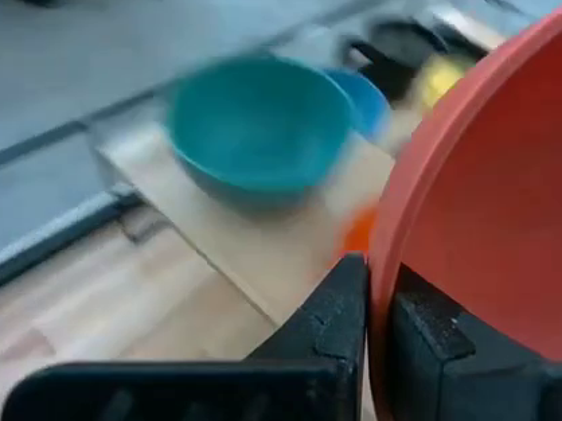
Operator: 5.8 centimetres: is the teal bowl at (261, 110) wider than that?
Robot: Yep
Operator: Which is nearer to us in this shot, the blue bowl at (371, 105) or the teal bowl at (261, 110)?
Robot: The teal bowl
